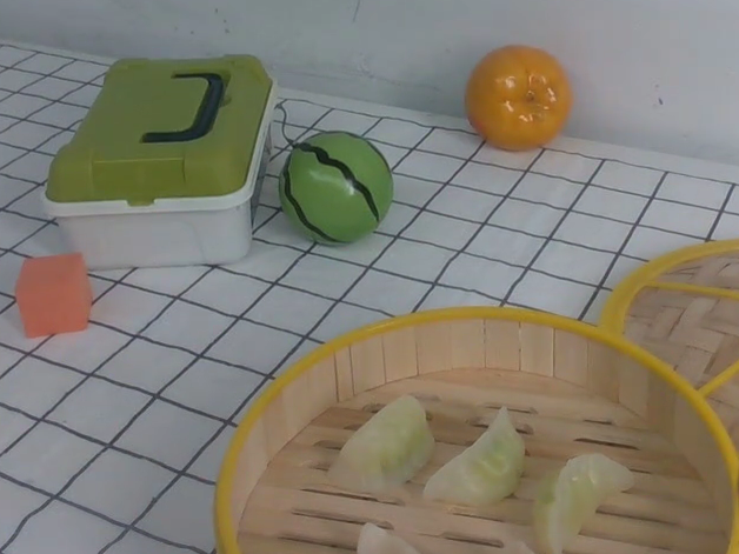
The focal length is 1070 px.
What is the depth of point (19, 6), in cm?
107.9
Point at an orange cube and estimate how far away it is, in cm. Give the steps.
Position in the image: (55, 296)
Edges: (48, 256), (59, 333)
Span in the image = √((59 − 48)² + (333 − 256)²) = 78 px
Physical span ≈ 5.0 cm
Distance = focal length × physical span / span in the image = 1070 × 5.0 / 78 = 68.6 cm
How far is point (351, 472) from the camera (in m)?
0.496
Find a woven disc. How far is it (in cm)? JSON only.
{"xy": [710, 302], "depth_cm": 59.8}
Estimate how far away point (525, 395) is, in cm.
54.0
